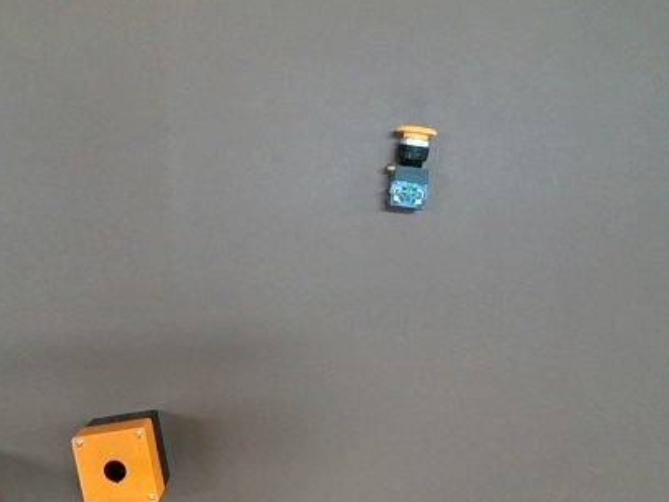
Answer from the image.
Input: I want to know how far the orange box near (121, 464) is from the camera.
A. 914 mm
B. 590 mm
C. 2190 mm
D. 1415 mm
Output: B
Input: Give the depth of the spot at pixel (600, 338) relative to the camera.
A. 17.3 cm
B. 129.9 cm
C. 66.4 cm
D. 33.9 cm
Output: C
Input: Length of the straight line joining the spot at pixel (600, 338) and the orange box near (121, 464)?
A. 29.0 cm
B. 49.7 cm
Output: B
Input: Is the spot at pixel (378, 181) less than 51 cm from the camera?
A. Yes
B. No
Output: B
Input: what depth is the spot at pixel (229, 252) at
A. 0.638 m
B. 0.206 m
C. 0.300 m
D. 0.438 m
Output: A
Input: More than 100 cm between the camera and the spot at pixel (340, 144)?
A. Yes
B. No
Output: B
